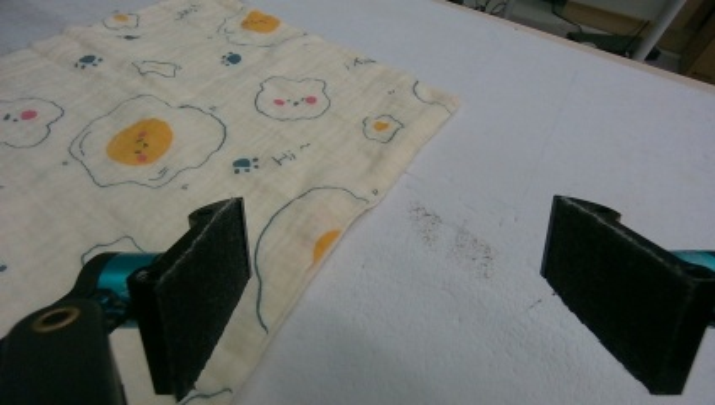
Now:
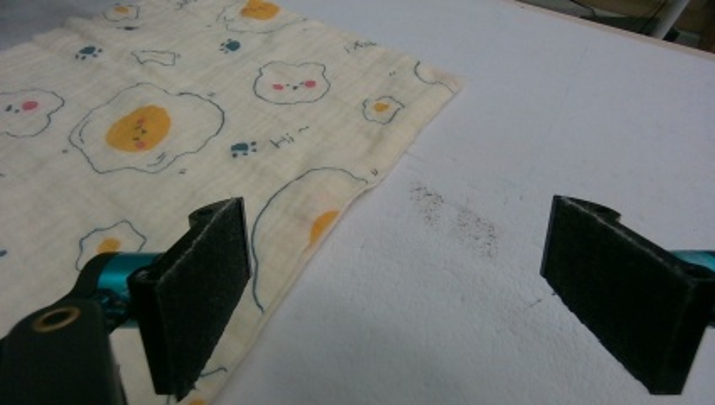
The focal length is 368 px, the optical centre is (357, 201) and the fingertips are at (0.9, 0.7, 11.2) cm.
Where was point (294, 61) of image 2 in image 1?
[295, 76]
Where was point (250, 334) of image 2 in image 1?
[254, 354]
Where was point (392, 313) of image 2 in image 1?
[392, 333]
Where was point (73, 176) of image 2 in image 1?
[74, 189]
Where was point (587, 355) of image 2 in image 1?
[579, 376]
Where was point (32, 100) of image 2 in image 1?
[31, 109]
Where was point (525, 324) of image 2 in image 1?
[520, 346]
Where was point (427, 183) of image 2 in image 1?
[425, 203]
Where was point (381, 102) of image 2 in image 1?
[381, 121]
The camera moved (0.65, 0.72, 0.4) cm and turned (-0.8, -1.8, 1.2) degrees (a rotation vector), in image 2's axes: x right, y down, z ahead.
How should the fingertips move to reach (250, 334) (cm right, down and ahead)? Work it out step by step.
In image 1: (254, 354)
Lens distortion: small
Without the rotation = (254, 354) rotated by (0.8, 1.8, -1.2) degrees = (270, 349)
Shift in x = 270 − 250 = 20 px
Pixels from centre = 270 − 357 = -87 px
Depth = (focal length × move right − pixels from centre × move ahead) / shift = (368 × 0.65 − (-87) × 0.4) / 20 = (239.2 − (-34.8)) / 20 = 274 / 20 = 13.7 cm
Right of the camera = (x − centre x) × depth / focal length = (250 − 357) × 13.7 / 368 = -4.0 cm
Down from the camera = (y − centre y) × depth / focal length = (334 − 201) × 13.7 / 368 = 5.0 cm
Offset = (right, down, depth) − fingertips = (-4.0, 5.0, 13.7) − (0.9, 0.7, 11.2) = (-4.9, 4.3, 2.5) cm
Between the fingers? no
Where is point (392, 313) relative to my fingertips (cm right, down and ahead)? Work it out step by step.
In image 1: (392, 333)
Lens distortion: small
Without the rotation = (392, 333) rotated by (0.8, 1.8, -1.2) degrees = (406, 327)
Shift in x = 406 − 392 = 14 px
Pixels from centre = 406 − 357 = 49 px
Depth = (focal length × move right − pixels from centre × move ahead) / shift = (368 × 0.65 − 49 × 0.4) / 14 = (239.2 − 19.6) / 14 = 219.6 / 14 = 15.7 cm
Right of the camera = (x − centre x) × depth / focal length = (392 − 357) × 15.7 / 368 = 1.5 cm
Down from the camera = (y − centre y) × depth / focal length = (313 − 201) × 15.7 / 368 = 4.8 cm
Offset = (right, down, depth) − fingertips = (1.5, 4.8, 15.7) − (0.9, 0.7, 11.2) = (0.6, 4.1, 4.5) cm
Between the fingers? no
